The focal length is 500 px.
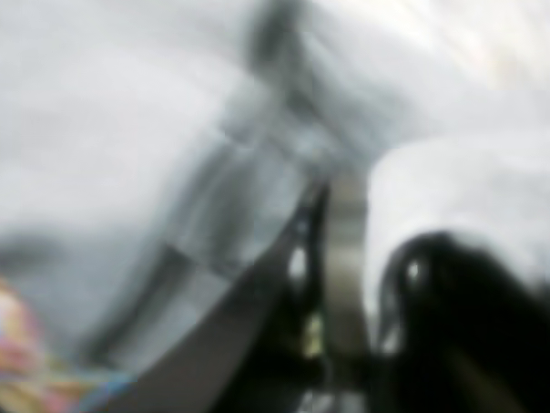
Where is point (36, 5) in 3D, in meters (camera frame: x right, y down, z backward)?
(-0.098, -0.084, -0.242)

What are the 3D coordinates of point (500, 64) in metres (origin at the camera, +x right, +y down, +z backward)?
(0.091, -0.058, -0.193)

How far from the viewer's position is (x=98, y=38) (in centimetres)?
23.2

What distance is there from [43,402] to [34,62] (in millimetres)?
146

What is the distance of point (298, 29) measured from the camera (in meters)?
0.218

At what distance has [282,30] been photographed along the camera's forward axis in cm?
21.6

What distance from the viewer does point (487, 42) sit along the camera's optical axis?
195 mm

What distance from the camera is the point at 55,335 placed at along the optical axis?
23.5 cm

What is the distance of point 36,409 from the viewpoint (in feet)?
0.767

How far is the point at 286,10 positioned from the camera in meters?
0.220

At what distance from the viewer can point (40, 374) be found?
235 mm

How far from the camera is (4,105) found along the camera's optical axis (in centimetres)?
24.3

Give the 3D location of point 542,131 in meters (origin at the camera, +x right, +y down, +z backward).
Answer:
(0.106, -0.030, -0.185)
